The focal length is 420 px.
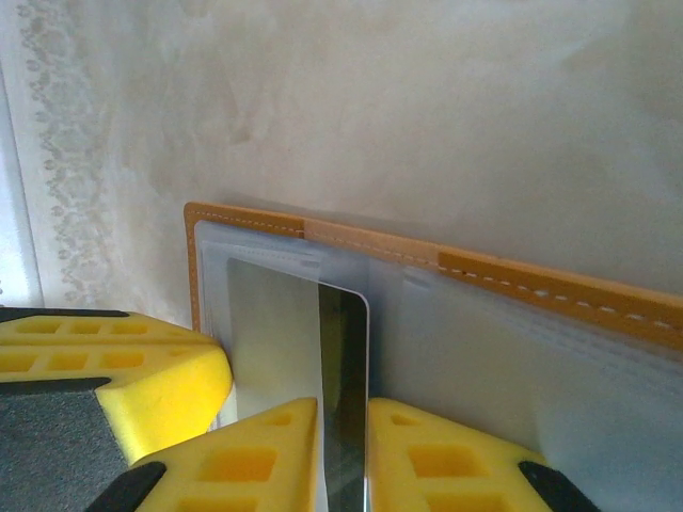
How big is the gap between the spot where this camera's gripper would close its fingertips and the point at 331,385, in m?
0.011

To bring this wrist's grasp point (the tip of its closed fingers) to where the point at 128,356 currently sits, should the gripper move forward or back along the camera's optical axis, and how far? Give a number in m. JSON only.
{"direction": "forward", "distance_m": 0.019}

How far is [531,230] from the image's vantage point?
6.8 centimetres

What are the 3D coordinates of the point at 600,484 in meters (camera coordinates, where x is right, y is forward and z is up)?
(0.040, 0.065, -0.035)

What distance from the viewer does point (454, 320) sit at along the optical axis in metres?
0.081

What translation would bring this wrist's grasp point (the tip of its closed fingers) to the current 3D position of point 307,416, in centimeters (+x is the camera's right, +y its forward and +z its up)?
(-0.7, -1.4, 0.6)

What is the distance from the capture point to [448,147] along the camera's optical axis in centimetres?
7.6

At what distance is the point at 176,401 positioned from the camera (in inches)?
4.35

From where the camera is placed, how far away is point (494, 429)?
0.255 feet

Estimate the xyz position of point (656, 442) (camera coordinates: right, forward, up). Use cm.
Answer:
(4.5, 5.9, -2.6)

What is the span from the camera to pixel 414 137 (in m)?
0.081

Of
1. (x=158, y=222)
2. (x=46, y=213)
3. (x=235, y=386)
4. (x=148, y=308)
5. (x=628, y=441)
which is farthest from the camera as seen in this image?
(x=46, y=213)

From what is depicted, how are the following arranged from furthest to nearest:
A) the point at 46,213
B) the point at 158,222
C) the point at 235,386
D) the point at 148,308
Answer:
the point at 46,213
the point at 148,308
the point at 158,222
the point at 235,386

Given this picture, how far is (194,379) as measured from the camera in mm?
117

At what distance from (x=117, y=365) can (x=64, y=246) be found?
30.9cm

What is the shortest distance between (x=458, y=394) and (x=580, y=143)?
0.164 feet

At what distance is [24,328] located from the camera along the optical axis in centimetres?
11.9

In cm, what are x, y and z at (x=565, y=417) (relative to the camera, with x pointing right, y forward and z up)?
(3.7, 6.9, -2.6)

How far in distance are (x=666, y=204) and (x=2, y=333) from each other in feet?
0.488

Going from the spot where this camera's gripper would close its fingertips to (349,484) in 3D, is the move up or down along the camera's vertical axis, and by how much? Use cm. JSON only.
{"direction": "down", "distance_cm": 2.0}

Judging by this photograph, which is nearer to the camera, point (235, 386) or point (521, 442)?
point (521, 442)

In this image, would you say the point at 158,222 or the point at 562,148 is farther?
the point at 158,222

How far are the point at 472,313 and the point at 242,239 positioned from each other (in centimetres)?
7.6

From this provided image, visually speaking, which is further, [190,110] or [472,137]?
[190,110]

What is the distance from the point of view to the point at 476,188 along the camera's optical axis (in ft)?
0.242

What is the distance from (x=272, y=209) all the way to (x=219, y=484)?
0.253 ft
